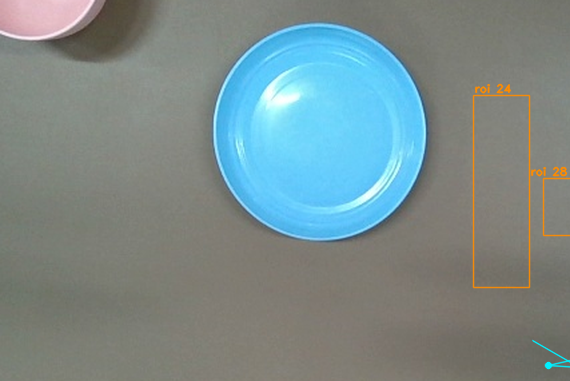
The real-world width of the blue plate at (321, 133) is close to 0.201 meters.
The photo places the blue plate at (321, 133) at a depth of 0.498 meters.
